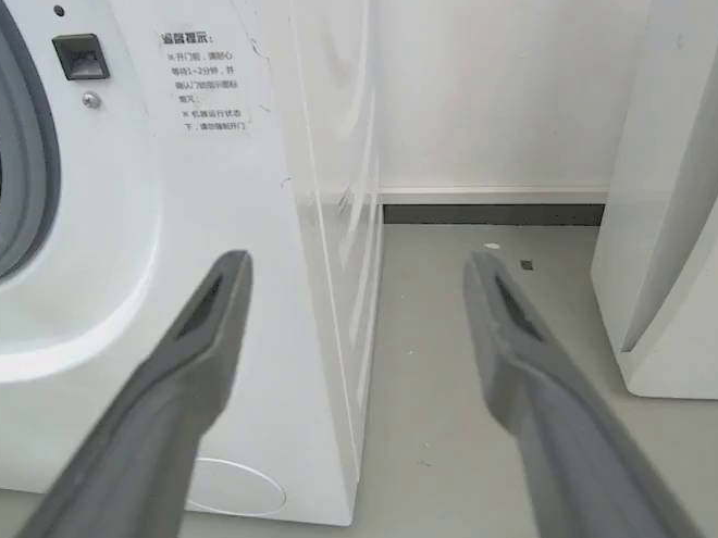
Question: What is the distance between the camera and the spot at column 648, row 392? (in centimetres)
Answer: 61.9 centimetres.

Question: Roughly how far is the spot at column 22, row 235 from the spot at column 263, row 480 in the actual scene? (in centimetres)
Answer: 28.6 centimetres.

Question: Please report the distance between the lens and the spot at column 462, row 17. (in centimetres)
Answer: 68.2 centimetres.

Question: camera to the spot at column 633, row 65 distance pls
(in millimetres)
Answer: 693 millimetres.

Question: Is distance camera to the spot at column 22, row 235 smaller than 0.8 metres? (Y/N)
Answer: Y.

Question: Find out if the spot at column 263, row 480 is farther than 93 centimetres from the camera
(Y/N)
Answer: N.

